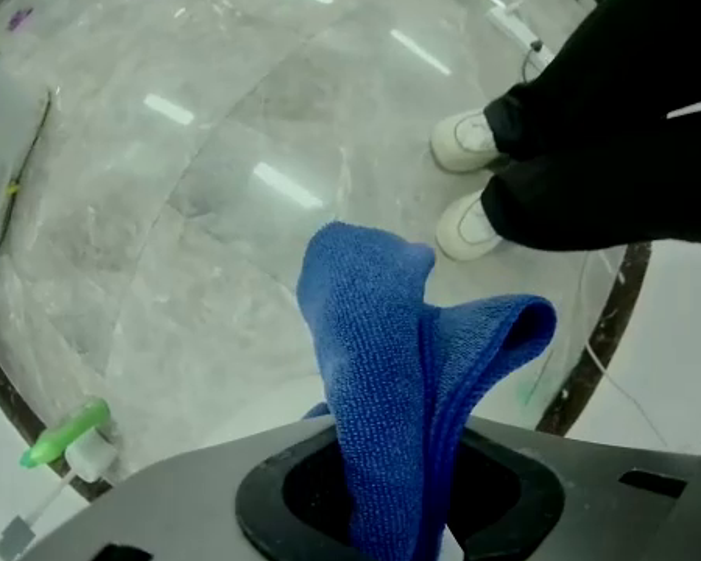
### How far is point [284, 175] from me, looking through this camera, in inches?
15.1 in.

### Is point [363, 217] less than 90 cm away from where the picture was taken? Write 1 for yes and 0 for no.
1

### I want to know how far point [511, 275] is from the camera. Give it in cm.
44.6 cm or so.

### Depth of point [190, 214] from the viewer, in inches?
14.9 in.

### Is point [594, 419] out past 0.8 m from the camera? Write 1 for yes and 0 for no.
0

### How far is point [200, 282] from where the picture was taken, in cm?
Close to 38.6 cm.

